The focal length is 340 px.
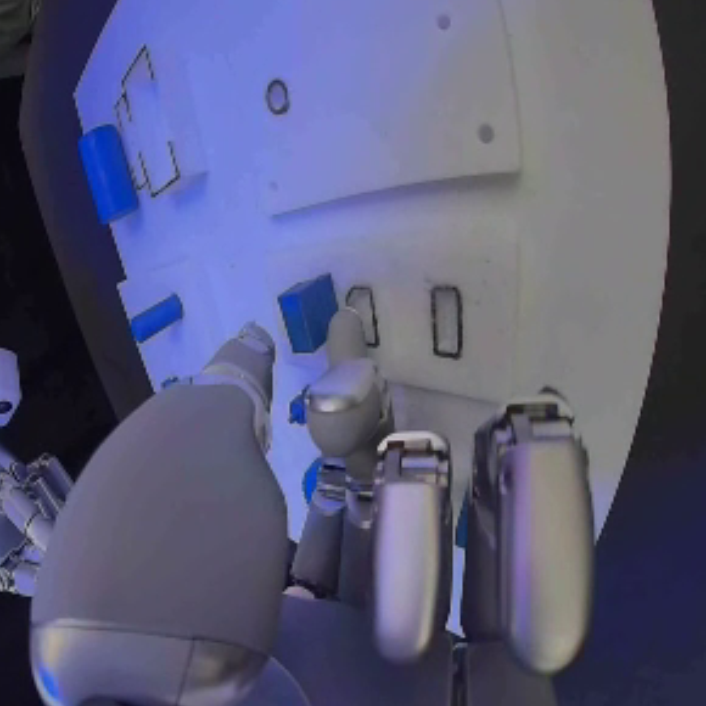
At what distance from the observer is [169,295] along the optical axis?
0.21 meters

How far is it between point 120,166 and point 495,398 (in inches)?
9.82

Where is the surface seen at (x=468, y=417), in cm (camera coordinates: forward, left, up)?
(14.7, -5.3, -2.2)

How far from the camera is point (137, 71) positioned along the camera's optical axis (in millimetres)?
137

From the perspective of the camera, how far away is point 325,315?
14.4 cm

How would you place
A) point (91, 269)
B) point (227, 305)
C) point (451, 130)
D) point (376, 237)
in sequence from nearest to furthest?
point (451, 130)
point (376, 237)
point (227, 305)
point (91, 269)

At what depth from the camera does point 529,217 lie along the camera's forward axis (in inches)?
4.16

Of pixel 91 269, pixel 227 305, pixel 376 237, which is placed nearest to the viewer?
pixel 376 237

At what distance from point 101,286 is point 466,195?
390 mm

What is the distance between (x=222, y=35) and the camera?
0.12m

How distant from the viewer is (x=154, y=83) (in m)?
0.14

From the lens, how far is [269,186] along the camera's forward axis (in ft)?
0.47

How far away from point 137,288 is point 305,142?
0.621 ft

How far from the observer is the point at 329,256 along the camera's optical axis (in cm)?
14.6

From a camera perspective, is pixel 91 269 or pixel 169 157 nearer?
pixel 169 157

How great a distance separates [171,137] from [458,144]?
0.14 m

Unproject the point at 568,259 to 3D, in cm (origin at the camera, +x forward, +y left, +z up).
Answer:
(10.4, -7.5, 2.7)

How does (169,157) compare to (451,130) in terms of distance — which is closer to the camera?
(451,130)

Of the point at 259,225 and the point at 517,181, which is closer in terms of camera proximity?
the point at 517,181

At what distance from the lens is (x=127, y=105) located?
0.15 m

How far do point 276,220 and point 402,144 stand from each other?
0.07 m

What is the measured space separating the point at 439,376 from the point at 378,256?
46mm

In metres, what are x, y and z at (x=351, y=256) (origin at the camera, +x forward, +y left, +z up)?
(0.140, 0.000, 0.032)
